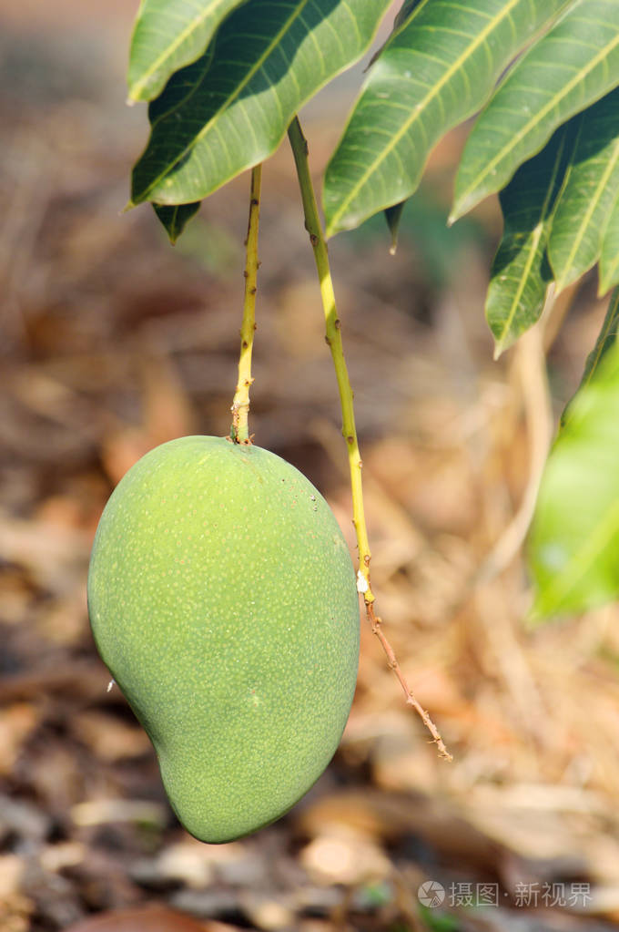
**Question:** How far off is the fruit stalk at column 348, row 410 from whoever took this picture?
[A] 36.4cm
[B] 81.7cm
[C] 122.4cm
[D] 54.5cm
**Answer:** [A]

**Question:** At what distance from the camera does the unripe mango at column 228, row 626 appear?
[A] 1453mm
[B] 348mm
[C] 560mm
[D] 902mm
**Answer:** [B]

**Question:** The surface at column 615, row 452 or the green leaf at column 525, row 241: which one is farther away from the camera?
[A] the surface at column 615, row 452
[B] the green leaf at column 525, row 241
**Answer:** [B]

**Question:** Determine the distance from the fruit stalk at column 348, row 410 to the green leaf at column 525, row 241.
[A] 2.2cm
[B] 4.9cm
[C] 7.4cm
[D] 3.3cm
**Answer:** [C]

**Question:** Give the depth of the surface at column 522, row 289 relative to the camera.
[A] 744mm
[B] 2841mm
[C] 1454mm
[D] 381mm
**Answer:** [D]

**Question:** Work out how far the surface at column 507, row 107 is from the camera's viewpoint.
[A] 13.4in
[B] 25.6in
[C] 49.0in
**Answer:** [A]

